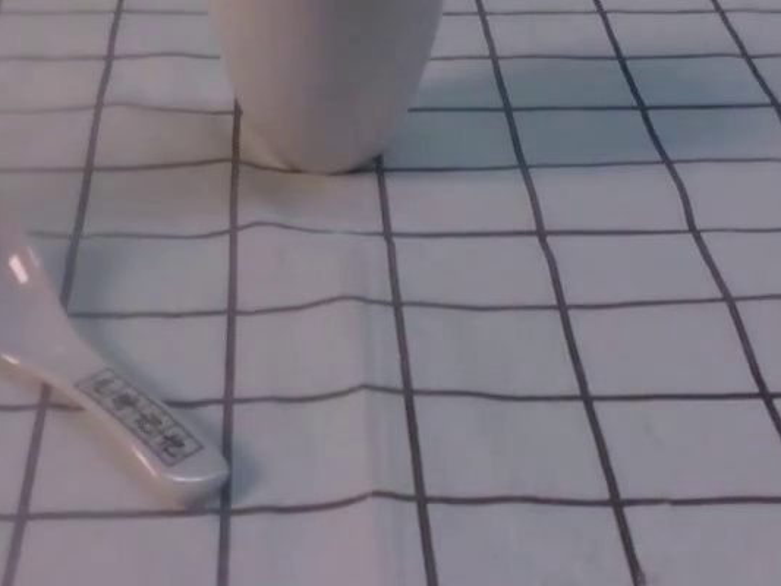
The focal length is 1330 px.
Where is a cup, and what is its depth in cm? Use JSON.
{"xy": [330, 5], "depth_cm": 38.3}
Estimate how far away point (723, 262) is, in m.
0.403
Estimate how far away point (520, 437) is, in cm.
34.1
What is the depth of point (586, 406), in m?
0.351
